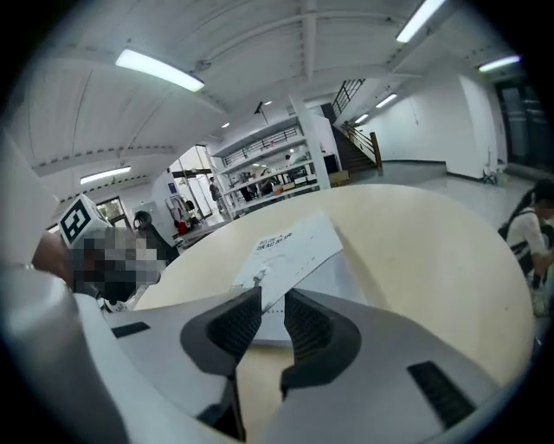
**What distance is point (379,297) from the camera at (feet)?**
I'd estimate 0.4 feet.

**Does the camera see point (374,218) at a greater distance than point (167,151)?**
No.

**Roughly how far is point (374,218) from point (311,184) in the actual scene (feet)?**
Looks like 7.0 feet.

**In this picture, how far from the camera is point (311,184) (feet)?**
It's 7.3 feet away.

**Compare the depth of point (303,180) and point (246,275); which is closer to the camera?**
Should be point (246,275).

**Camera-to-point (306,160) range (feet)?**
Somewhere near 6.9 feet.

**How distant is point (379,297) from point (246,275) (feet)?**
Just about 0.7 feet.

